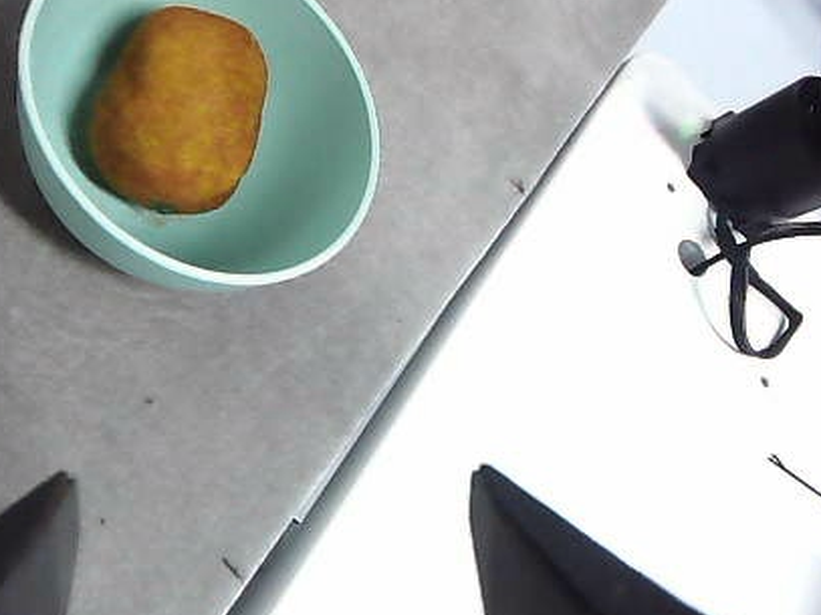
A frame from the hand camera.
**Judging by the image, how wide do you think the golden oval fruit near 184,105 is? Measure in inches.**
2.1

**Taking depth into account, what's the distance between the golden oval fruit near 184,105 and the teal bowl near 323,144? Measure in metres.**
0.059

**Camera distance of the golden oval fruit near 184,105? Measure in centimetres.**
28.6

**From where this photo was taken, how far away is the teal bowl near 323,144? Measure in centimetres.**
32.2

